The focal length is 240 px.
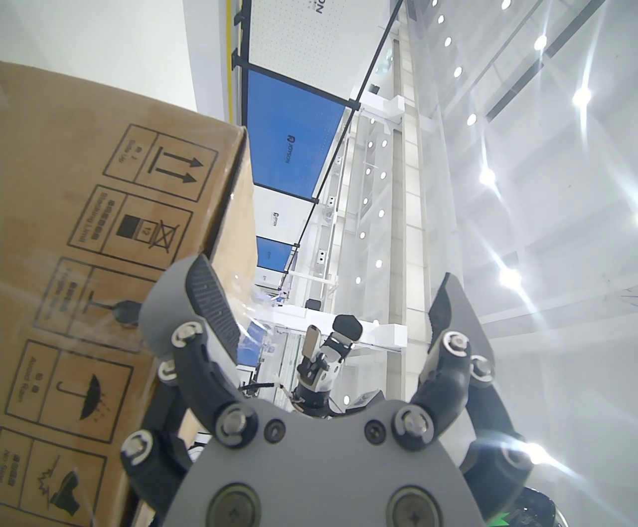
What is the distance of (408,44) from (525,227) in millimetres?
7062

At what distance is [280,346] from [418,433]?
283.01 inches

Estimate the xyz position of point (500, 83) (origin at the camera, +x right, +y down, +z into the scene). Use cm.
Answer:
(339.8, -351.4, 430.7)

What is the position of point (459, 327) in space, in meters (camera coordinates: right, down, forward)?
(0.051, 0.024, 0.089)

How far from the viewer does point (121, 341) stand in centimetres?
10.1

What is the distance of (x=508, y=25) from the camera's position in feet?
13.31

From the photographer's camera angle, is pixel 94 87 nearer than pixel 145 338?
No

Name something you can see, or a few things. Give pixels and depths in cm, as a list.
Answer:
- printed box wall (99, 259): 10.6 cm

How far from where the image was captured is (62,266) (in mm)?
101

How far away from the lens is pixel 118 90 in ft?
0.41

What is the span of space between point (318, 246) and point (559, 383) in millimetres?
5836

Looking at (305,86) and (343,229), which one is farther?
(343,229)

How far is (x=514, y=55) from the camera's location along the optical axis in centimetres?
401.3

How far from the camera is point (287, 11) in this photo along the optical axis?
1.63 metres

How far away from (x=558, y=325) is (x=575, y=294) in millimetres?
477

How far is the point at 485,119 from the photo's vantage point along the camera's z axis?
15.234ft

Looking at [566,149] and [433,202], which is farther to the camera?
[433,202]

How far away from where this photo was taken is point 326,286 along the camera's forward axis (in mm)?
7186
